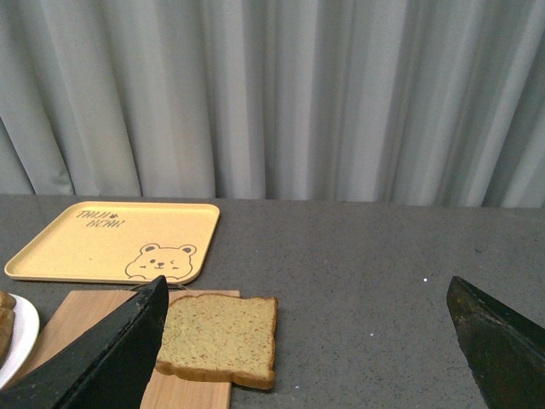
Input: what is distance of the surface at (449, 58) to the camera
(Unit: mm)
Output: 594mm
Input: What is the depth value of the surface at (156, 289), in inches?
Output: 3.6in
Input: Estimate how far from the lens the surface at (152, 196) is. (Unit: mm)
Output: 747mm
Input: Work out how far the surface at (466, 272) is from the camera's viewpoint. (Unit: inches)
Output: 20.8in
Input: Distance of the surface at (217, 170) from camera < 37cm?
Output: No
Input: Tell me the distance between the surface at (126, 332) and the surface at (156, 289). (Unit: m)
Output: 0.016m
